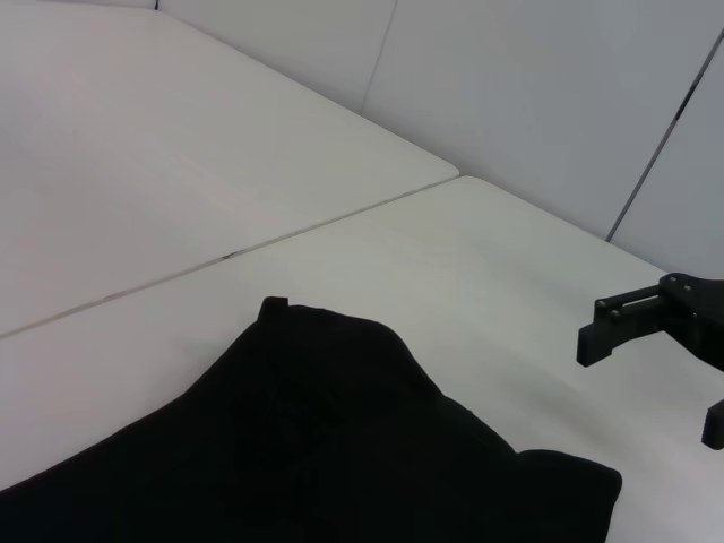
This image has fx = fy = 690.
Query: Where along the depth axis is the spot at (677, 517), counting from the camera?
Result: ~16.7 in
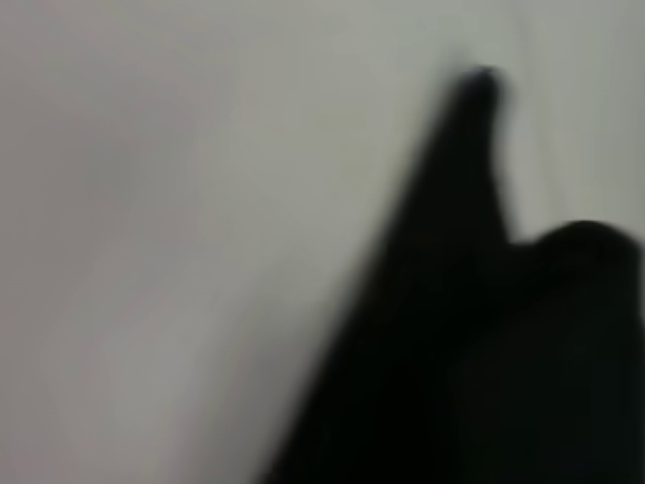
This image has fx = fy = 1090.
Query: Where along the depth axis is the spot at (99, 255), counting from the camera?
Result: ~6.2 in
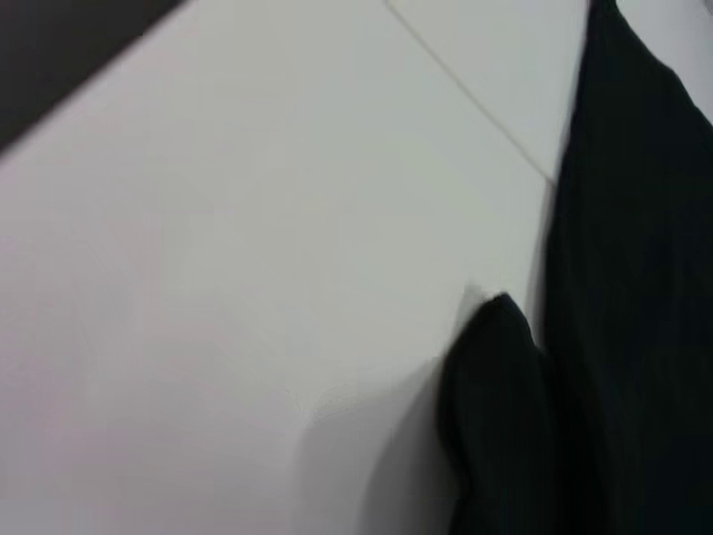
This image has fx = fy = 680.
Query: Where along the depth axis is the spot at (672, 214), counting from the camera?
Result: ~18.8 in
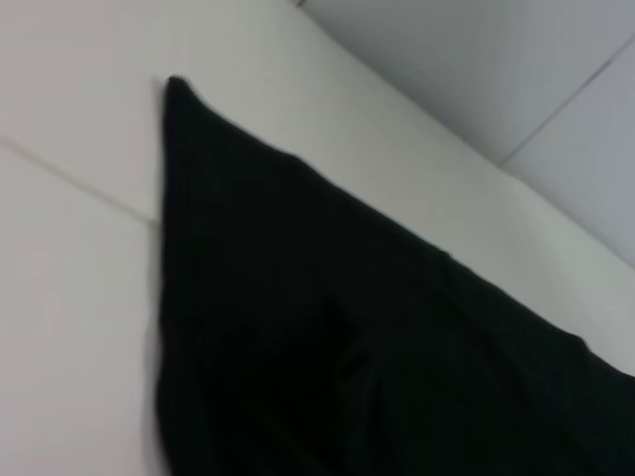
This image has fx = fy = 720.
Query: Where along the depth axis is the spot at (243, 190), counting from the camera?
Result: ~16.5 in
